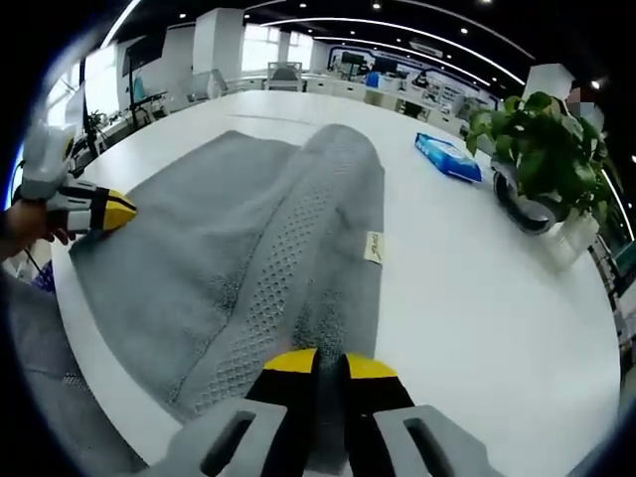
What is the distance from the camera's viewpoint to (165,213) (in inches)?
6.55

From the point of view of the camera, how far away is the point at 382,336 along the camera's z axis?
13.4 centimetres

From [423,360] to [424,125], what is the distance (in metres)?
0.922

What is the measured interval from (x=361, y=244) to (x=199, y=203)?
0.554 ft

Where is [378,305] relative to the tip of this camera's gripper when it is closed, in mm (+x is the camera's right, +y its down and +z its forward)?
(26, -19, 19)

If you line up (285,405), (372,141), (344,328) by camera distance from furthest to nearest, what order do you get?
(372,141) → (344,328) → (285,405)

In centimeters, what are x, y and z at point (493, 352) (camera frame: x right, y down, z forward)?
(14.7, 8.5, 12.8)

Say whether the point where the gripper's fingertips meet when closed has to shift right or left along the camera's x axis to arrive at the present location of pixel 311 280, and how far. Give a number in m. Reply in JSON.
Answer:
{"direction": "left", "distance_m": 0.021}

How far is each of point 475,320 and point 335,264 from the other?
5.41 inches

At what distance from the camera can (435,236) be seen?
0.698 feet

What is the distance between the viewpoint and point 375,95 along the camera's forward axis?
2252 millimetres

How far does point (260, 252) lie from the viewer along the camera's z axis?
13.9 centimetres

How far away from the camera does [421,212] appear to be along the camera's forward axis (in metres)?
0.239

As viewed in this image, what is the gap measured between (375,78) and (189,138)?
10.204 ft

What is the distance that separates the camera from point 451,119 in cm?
176.7

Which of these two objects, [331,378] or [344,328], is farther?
[344,328]

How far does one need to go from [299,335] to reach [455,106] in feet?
11.588

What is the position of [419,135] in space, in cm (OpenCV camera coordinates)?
(22.6, -29.4, 41.6)

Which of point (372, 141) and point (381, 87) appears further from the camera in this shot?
point (381, 87)

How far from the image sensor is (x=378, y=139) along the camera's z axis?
0.408 metres

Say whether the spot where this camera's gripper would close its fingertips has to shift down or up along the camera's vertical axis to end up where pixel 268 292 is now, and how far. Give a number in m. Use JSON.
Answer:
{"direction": "up", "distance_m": 0.033}

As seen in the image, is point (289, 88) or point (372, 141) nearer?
point (372, 141)

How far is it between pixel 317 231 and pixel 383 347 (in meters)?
0.093

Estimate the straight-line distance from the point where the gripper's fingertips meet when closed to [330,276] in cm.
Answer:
4.4

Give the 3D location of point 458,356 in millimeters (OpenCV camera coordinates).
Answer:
(102, 78, 126)

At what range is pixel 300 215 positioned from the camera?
0.155 m

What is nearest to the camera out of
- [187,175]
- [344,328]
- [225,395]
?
[225,395]
